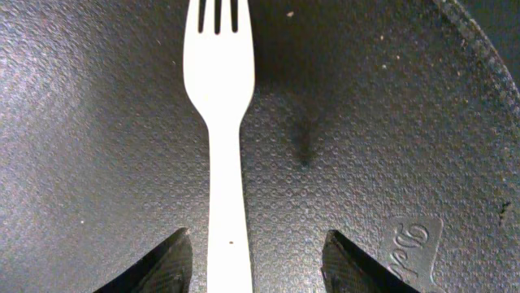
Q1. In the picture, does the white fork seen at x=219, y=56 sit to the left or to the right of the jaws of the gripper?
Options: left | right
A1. left

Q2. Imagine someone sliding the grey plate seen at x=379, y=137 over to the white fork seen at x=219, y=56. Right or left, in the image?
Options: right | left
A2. left

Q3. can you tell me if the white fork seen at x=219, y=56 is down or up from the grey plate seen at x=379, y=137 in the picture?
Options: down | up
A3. up

